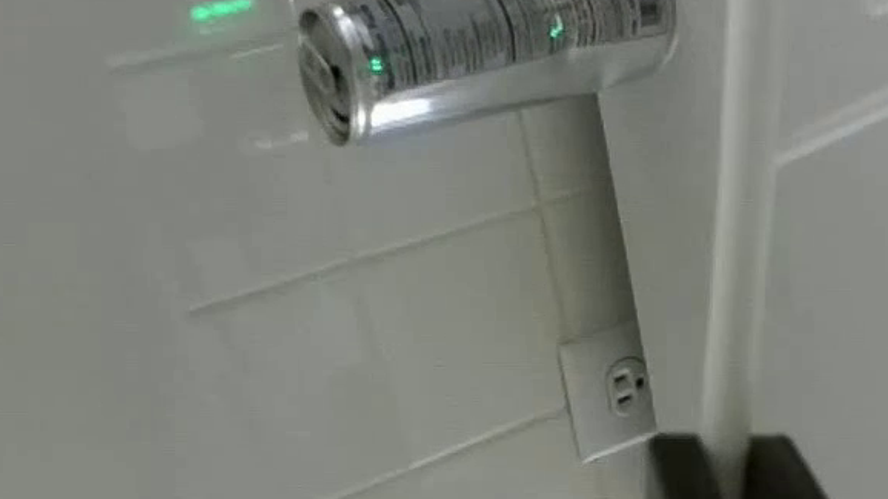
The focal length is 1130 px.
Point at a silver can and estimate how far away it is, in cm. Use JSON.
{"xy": [489, 39], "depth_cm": 45.3}
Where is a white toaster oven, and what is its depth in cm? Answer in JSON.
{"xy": [859, 275], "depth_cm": 45.2}
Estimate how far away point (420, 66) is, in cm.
44.1
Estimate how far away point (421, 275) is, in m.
0.58
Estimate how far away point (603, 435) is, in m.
0.64
